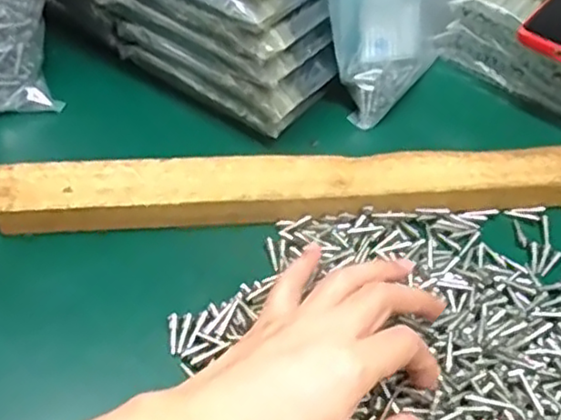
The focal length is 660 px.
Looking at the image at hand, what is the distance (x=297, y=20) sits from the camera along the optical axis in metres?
0.45

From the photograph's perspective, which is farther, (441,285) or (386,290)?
(441,285)

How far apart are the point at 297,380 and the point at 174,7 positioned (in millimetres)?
278

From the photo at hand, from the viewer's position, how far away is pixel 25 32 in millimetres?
467

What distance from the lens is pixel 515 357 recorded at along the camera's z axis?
0.38m

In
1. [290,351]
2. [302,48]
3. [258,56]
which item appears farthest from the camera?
[302,48]

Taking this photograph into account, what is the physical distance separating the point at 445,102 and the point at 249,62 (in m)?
0.21

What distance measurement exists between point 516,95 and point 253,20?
10.68 inches

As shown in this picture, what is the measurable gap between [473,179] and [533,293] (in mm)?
87

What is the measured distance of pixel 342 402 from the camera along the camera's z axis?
29.2 cm

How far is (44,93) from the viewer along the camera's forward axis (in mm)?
493

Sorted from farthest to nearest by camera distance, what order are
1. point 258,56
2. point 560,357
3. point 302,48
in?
point 302,48
point 258,56
point 560,357

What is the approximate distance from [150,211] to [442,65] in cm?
29.7

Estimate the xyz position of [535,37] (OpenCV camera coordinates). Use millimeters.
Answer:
(187, -127, 477)

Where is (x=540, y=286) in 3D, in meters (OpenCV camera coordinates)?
(0.168, 0.050, 0.419)

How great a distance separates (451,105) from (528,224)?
15.9 cm

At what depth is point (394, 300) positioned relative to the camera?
33.3 centimetres

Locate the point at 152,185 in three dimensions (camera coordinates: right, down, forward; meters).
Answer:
(-0.082, -0.016, 0.426)

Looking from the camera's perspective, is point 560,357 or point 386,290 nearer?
point 386,290

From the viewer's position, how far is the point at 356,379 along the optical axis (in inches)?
11.60

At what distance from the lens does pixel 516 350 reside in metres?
0.38

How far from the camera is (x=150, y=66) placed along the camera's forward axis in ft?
1.73

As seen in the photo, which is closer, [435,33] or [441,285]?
[441,285]
